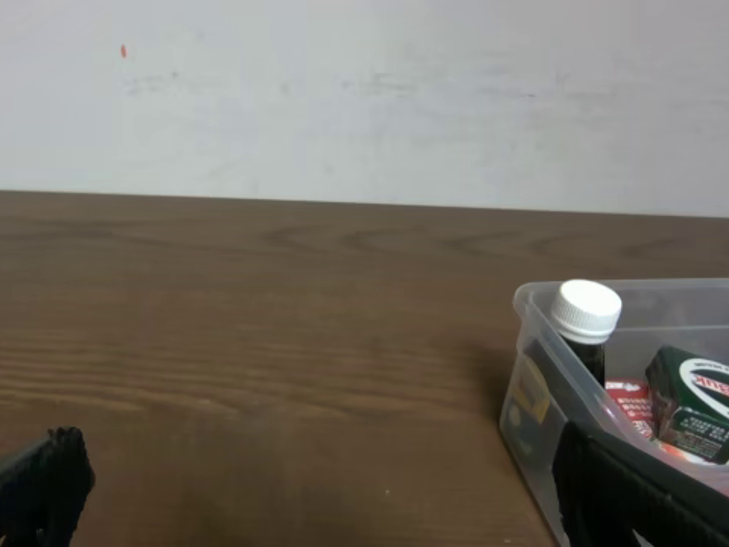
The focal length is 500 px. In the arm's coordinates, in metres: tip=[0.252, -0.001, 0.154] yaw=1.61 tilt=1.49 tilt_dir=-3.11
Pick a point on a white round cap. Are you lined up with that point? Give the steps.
White round cap: at (585, 312)
Where the gripper would land, going straight down: below the picture
Error right in the picture ≈ 0.138 m
Error up in the picture ≈ 0.132 m
Picture right, in the arm's axes = (cos(yaw), sin(yaw)) = (cos(1.61), sin(1.61)) = (-0.039, 0.999)
Picture up, in the arm's axes = (-sin(yaw), cos(yaw)) = (-0.999, -0.039)
Move = error right × picture right + error up × picture up = 0.138 × (-0.039, 0.999) + 0.132 × (-0.999, -0.039) = (-0.137, 0.133) m
Target = tip + move = (0.252, -0.001) + (-0.137, 0.133) = (0.115, 0.132) m
Length of the move = √((-0.137)² + 0.133²) = 0.191 m
Lined up (within 0.02 m)? 0.191 ≥ 0.02, so no
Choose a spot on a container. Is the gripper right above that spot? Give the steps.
Container: at (723, 318)
Where the gripper would land, going straight down: below the picture
Error right in the picture ≈ 0.269 m
Error up in the picture ≈ 0.187 m
Picture right, in the arm's axes = (cos(yaw), sin(yaw)) = (cos(1.61), sin(1.61)) = (-0.039, 0.999)
Picture up, in the arm's axes = (-sin(yaw), cos(yaw)) = (-0.999, -0.039)
Move = error right × picture right + error up × picture up = 0.269 × (-0.039, 0.999) + 0.187 × (-0.999, -0.039) = (-0.197, 0.261) m
Target = tip + move = (0.252, -0.001) + (-0.197, 0.261) = (0.055, 0.260) m
Length of the move = √((-0.197)² + 0.261²) = 0.327 m
Lined up (within 0.02 m)? 0.327 ≥ 0.02, so no
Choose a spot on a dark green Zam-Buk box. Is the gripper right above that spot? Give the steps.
Dark green Zam-Buk box: at (723, 417)
Where the gripper would land, going straight down: below the picture
Error right in the picture ≈ 0.215 m
Error up in the picture ≈ 0.110 m
Picture right, in the arm's axes = (cos(yaw), sin(yaw)) = (cos(1.61), sin(1.61)) = (-0.039, 0.999)
Picture up, in the arm's axes = (-sin(yaw), cos(yaw)) = (-0.999, -0.039)
Move = error right × picture right + error up × picture up = 0.215 × (-0.039, 0.999) + 0.110 × (-0.999, -0.039) = (-0.118, 0.210) m
Target = tip + move = (0.252, -0.001) + (-0.118, 0.210) = (0.134, 0.209) m
Length of the move = √((-0.118)² + 0.210²) = 0.241 m
Lined up (within 0.02 m)? 0.241 ≥ 0.02, so no
